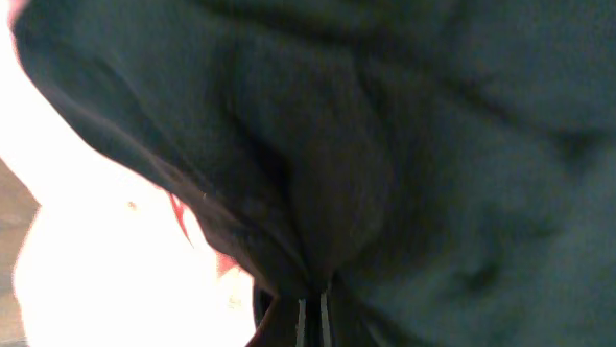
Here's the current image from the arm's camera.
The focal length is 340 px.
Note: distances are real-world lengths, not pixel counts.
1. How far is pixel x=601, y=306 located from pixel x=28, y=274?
~21.5cm
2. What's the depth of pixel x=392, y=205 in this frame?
~11.9cm
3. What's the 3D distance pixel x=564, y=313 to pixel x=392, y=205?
~8.1cm
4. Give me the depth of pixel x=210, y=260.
~12.1cm
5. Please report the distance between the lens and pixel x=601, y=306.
~12.7cm
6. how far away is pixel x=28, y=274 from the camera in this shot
~12.4cm
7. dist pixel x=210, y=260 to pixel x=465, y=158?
~9.8cm
